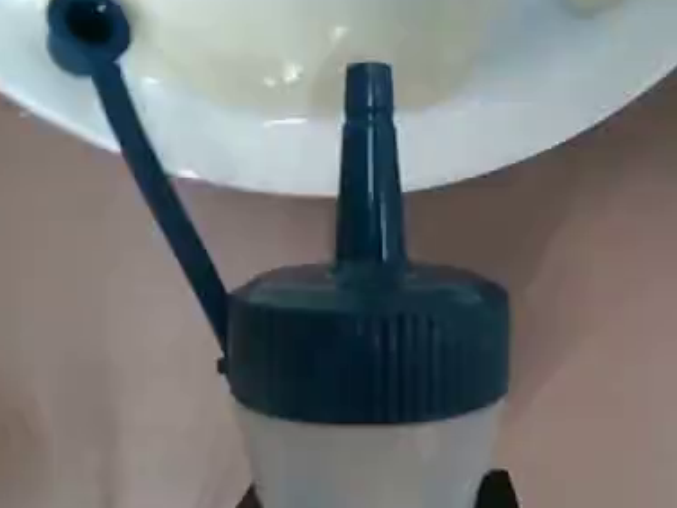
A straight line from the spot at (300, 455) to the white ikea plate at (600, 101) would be 3.9 inches long.
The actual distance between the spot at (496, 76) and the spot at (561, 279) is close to 3.5 inches.
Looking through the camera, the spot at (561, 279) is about 8.7 inches away.
